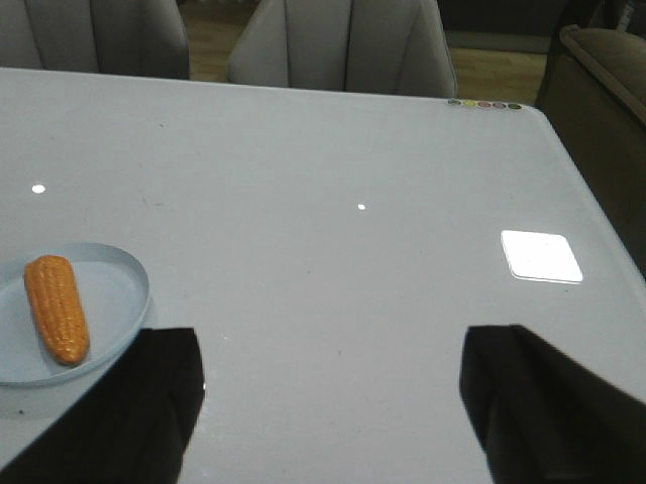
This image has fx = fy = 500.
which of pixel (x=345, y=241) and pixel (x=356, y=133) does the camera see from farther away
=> Pixel (x=356, y=133).
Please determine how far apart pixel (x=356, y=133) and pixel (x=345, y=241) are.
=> About 29 centimeters.
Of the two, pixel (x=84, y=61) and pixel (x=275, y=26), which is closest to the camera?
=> Pixel (x=275, y=26).
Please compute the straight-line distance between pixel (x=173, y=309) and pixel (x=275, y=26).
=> About 74 centimeters.
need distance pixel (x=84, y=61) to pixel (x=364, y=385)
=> About 114 centimeters.
